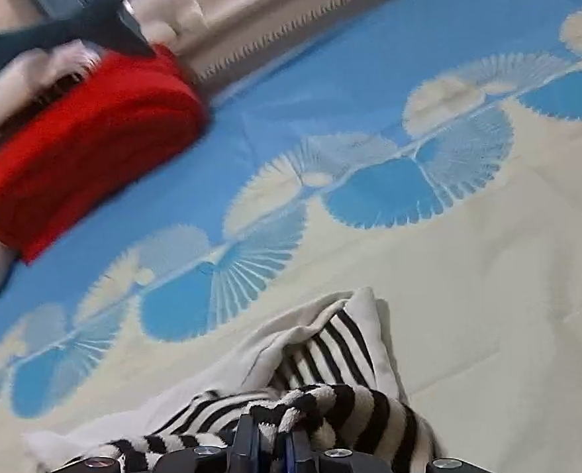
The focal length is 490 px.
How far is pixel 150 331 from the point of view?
61.2 cm

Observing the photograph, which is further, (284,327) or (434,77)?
(434,77)

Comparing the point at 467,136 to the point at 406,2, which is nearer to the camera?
the point at 467,136

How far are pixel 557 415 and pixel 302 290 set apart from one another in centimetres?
29.6

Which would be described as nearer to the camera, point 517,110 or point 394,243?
point 394,243

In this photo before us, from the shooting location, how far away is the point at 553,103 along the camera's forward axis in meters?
0.537

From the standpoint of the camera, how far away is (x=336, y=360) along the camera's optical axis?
0.391 m

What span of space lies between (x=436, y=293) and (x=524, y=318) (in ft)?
0.287

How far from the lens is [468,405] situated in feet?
1.068

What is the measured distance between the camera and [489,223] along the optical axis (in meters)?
0.451

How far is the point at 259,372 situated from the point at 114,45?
99.0cm

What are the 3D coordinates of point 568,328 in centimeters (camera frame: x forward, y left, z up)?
(32.6, -20.9, -6.2)

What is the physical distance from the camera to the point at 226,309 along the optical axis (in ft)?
1.856

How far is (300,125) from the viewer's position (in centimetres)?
83.2

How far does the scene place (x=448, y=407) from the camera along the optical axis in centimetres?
33.2

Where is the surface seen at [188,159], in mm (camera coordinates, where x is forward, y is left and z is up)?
(996, 208, 161)

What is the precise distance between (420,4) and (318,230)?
714 millimetres
